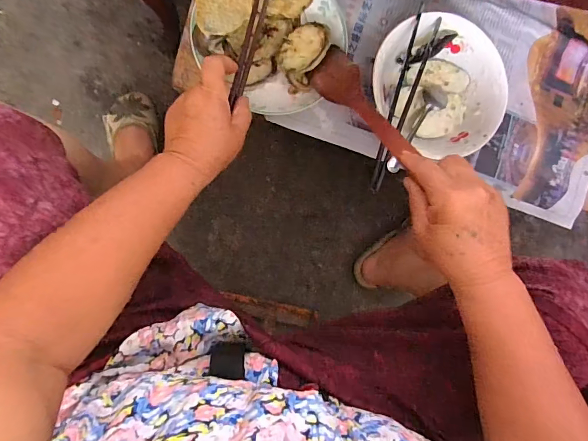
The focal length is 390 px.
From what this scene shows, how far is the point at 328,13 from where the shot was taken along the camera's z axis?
0.522 m

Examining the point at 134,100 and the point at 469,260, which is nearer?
the point at 469,260

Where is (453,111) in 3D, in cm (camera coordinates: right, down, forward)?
(23.2, -15.8, 55.3)

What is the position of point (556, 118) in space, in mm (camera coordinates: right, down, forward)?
(422, -164, 600)

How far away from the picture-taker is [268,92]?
20.66 inches

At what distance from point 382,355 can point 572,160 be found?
0.451 meters

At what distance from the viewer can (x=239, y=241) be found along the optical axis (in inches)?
31.87

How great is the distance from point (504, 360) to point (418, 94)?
35.7cm

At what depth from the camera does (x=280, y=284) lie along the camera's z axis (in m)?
0.823

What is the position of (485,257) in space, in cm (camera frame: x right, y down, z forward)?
(16.6, 3.2, 33.3)

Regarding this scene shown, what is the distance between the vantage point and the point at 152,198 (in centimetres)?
36.5

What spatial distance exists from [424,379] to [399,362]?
0.102 feet

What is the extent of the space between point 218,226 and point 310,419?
567mm

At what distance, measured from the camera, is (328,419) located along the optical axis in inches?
10.77

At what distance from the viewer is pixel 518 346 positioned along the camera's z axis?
323 millimetres

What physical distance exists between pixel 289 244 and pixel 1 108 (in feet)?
1.848

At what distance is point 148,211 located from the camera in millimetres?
361

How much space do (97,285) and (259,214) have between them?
1.622ft

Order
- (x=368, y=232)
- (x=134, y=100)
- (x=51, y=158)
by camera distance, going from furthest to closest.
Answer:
(x=368, y=232) > (x=134, y=100) > (x=51, y=158)

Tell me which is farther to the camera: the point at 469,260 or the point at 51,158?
the point at 51,158

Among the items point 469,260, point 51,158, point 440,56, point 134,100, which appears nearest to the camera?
point 469,260

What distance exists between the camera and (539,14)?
0.583m

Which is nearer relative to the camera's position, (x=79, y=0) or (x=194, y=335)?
(x=194, y=335)
